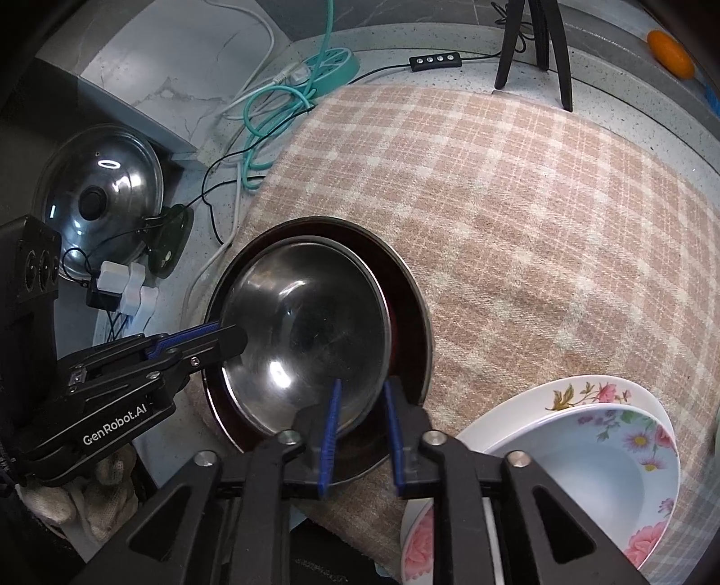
Along the camera's viewing axis, the spot at pixel [288, 178] is 24.9 cm out.
Seen from the camera, the spot at pixel [549, 178] lies at a depth of 15.7 cm.
From the viewpoint of this photo, the larger dish at pixel [414, 315] is 11.6 cm away.
Going straight from the spot at pixel [593, 285] to the larger dish at pixel [414, 315] covers 13.4 cm.
Taking depth into account, the spot at pixel [549, 178] and the spot at pixel [145, 391] are 27.5 cm apart.
Seen from the camera, the spot at pixel [563, 146] lies at a depth of 15.4 cm.
